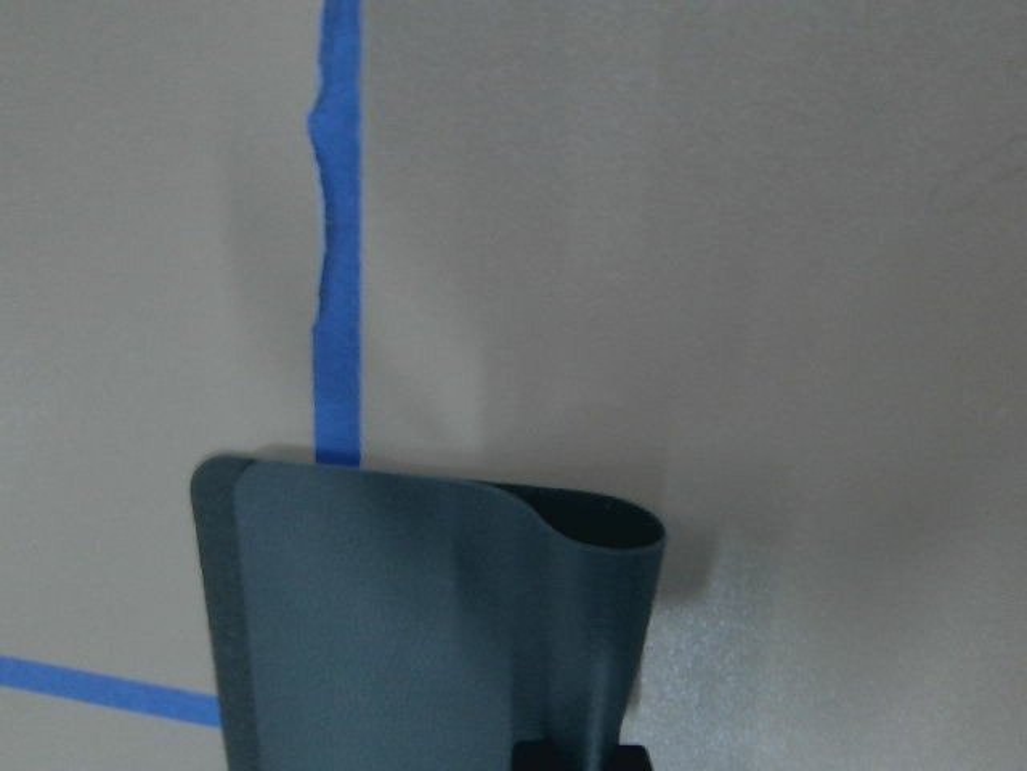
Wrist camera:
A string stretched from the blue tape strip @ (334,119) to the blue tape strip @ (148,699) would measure 6.3 inches.
